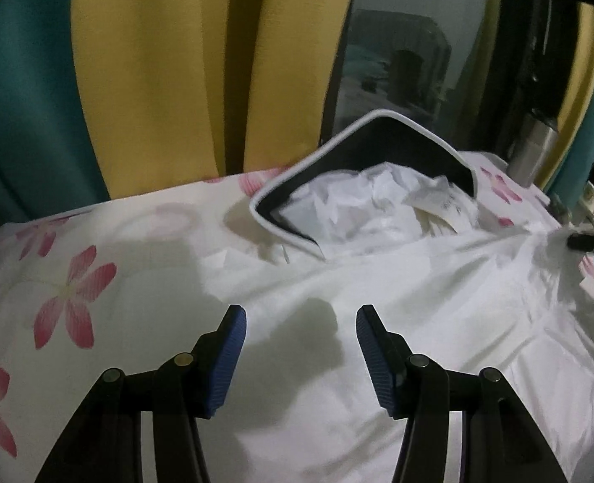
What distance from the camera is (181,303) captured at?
0.535 ft

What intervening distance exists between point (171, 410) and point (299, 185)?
18.0cm

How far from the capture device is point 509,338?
5.84 inches

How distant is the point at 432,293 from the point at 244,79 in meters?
0.25

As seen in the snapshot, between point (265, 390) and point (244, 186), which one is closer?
point (265, 390)

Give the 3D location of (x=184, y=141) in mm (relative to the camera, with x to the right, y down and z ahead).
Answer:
(-108, -96, 218)

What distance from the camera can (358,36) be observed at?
0.43 meters

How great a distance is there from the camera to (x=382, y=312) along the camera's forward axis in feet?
0.55

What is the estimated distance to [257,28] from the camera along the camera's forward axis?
0.16 m

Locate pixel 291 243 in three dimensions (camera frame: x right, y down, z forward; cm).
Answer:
(-0.4, 0.2, 18.0)

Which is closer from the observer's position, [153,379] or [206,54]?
[153,379]

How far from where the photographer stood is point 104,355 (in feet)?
0.41

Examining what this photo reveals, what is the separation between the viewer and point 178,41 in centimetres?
13.5

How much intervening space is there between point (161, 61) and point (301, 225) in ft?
0.57

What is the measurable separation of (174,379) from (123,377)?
2.1 centimetres

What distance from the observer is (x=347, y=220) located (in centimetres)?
22.8

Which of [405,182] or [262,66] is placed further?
[405,182]
